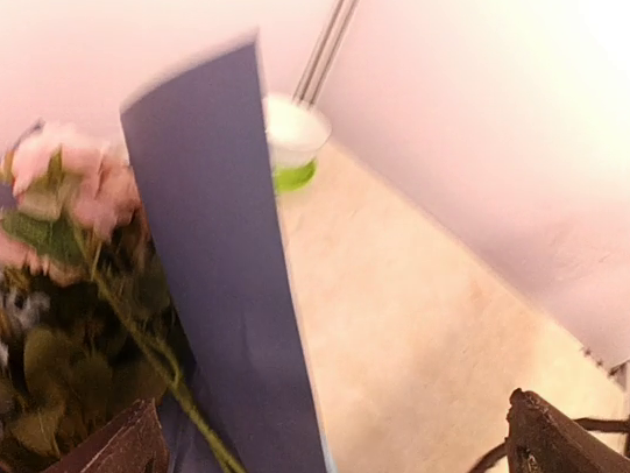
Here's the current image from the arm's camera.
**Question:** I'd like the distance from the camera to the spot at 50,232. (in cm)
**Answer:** Somewhere near 25.3 centimetres.

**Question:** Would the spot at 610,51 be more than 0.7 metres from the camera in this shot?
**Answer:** Nope

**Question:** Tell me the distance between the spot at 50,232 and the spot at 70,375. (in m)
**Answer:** Somewhere around 0.107 metres.

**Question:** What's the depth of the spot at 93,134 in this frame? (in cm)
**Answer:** Maybe 43.5 centimetres.

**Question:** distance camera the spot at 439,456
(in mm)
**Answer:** I'd estimate 321 millimetres.

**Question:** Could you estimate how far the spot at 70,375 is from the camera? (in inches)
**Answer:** I'd say 8.0 inches.

